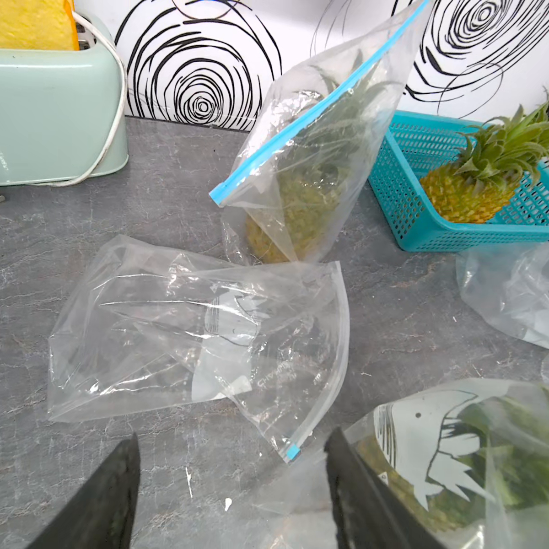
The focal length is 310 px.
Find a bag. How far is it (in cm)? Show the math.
Location: (286, 197)
Endpoints: (267, 94), (376, 156)
Span in the image = sqrt((376 - 267)^2 + (156 - 94)^2) = 125 px
Physical span ≈ 13.0 cm
Distance = focal length * physical span / span in the image = 310 * 13.0 / 125 = 32.2 cm
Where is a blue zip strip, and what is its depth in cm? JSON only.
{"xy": [262, 155], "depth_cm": 25.1}
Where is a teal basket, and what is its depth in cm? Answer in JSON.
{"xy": [542, 214], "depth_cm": 58.6}
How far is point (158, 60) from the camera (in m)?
0.525
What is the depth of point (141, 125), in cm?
55.4
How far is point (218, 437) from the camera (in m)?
0.341
